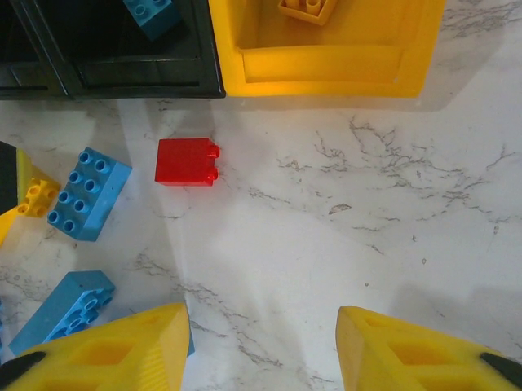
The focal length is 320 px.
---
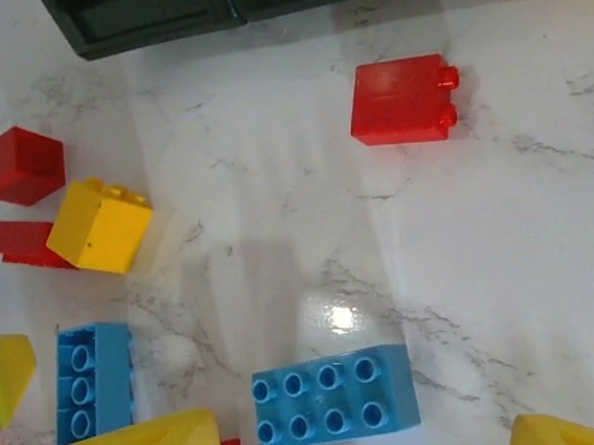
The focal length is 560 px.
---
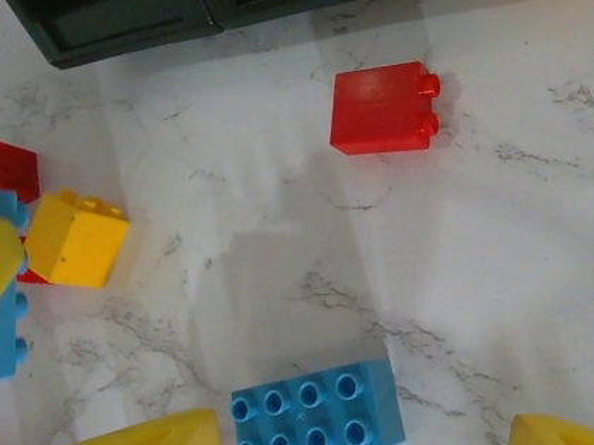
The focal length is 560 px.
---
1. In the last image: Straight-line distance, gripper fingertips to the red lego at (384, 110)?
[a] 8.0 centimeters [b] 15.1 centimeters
b
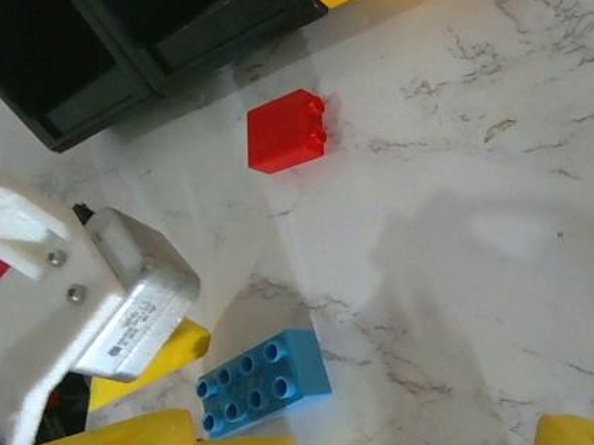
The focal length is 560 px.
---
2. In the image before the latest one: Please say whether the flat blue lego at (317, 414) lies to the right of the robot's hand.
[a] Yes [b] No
b
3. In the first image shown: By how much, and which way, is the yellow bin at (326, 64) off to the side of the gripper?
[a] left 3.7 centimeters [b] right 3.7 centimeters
b
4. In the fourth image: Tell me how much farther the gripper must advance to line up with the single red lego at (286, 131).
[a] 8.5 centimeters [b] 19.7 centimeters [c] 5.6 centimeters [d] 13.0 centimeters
b
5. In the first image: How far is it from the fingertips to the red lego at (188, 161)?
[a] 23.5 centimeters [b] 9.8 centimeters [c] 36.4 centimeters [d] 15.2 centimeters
d
